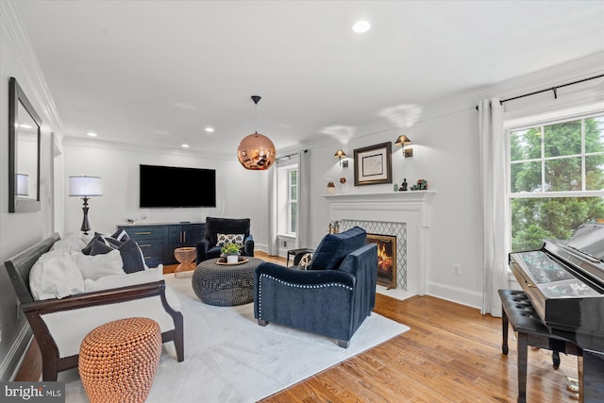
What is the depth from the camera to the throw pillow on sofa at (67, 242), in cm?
288.5
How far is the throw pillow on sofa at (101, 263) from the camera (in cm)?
216.6
